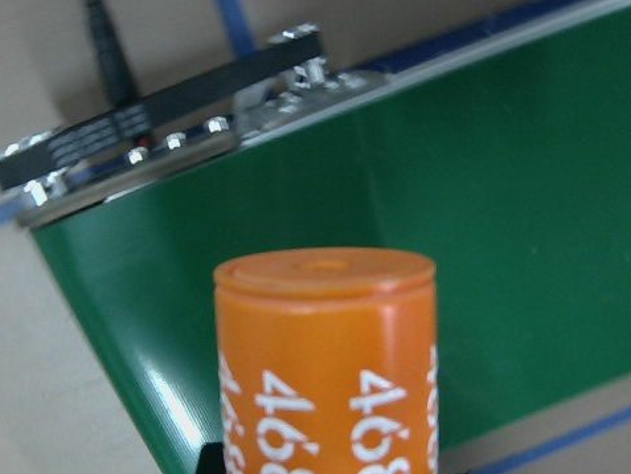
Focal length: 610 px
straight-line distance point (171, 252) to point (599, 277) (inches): 6.3
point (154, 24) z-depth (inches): 9.9
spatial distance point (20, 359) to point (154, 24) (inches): 6.2
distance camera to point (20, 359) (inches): 10.6
